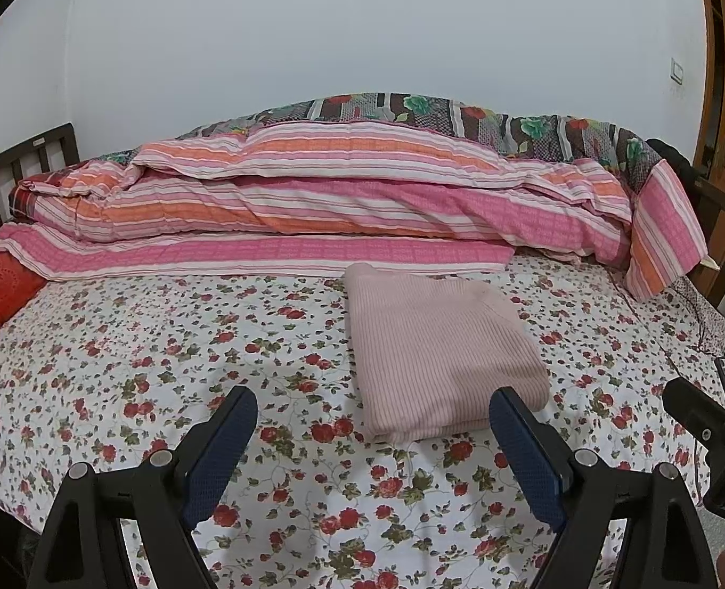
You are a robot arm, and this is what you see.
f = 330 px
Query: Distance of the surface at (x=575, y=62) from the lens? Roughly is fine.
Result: 0.58 m
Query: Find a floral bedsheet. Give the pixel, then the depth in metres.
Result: (x=165, y=358), 0.36 m
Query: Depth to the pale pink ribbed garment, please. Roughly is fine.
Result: 0.33 m
